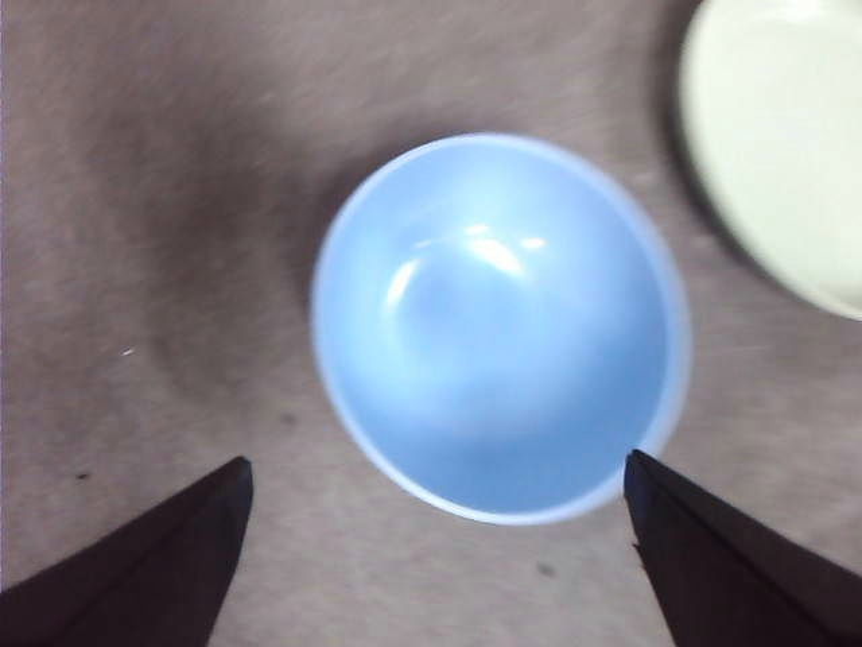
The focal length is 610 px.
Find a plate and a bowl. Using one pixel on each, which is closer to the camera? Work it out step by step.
Plate: at (781, 148), depth ≈ 32.6 cm
Bowl: at (501, 325), depth ≈ 26.6 cm
Comparison: 26.6 < 32.6
Closer to the camera: bowl
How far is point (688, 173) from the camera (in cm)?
31.2
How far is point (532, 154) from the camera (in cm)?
23.3
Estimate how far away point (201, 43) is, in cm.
25.7
